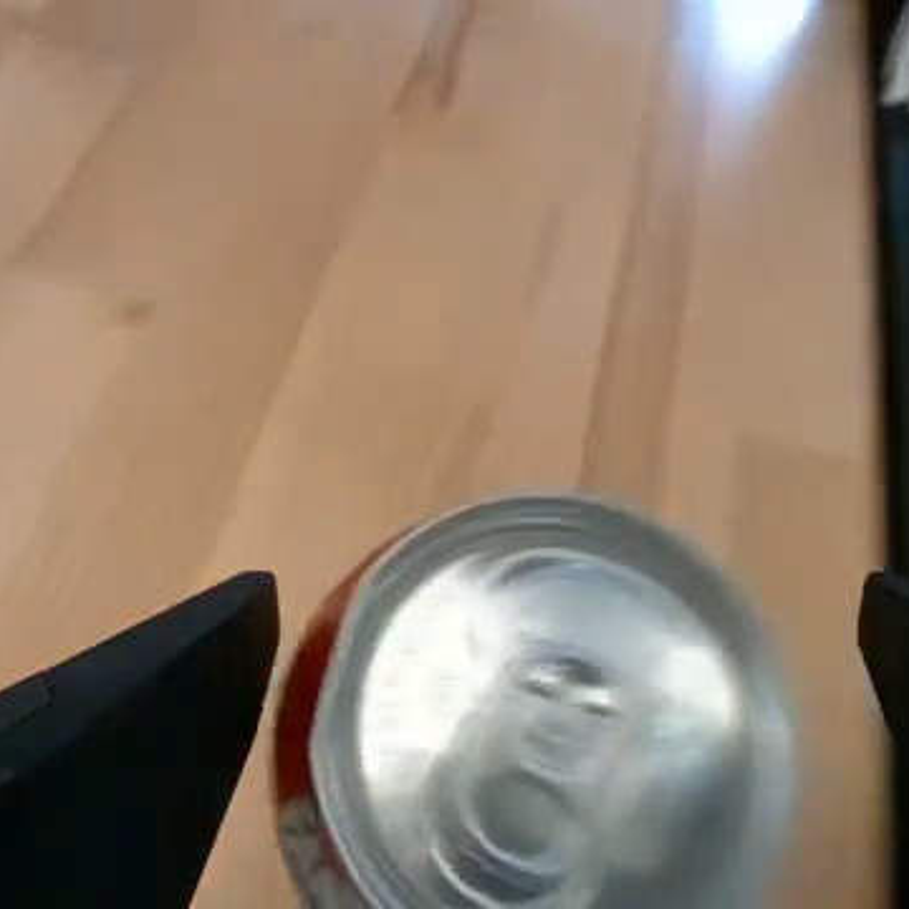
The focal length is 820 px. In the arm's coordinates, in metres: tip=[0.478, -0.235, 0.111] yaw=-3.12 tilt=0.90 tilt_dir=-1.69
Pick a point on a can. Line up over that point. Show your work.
Can: at (534, 743)
Spot straight below the gripper: (562, 605)
Offset right in the image ≈ -0.007 m
Offset up in the image ≈ -0.021 m
Image right, in the arm's axes = (cos(yaw), sin(yaw)) = (cos(-3.12), sin(-3.12)) = (-1.000, -0.022)
Image up, in the arm's axes = (-sin(yaw), cos(yaw)) = (0.022, -1.000)
Move = offset right × image right + offset up × image up = -0.007 × (-1.000, -0.022) + (-0.021) × (0.022, -1.000) = (0.007, 0.021) m
New position = tip + move = (0.478, -0.235) + (0.007, 0.021) = (0.485, -0.214) m
Distance to move = √(0.007² + 0.021²) = 0.022 m
Lined up already (within 0.02 m)? 0.022 ≥ 0.02, so no
